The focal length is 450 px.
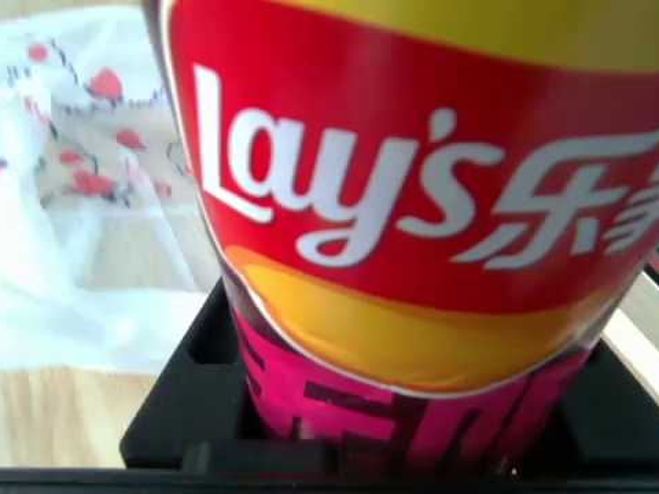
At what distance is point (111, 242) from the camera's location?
0.311m

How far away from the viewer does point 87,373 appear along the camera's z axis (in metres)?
0.252

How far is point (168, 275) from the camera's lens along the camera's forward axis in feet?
1.042

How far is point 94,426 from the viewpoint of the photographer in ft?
0.777

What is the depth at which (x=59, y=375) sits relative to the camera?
0.799ft

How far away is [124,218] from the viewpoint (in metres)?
0.332

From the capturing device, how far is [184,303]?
0.238 m
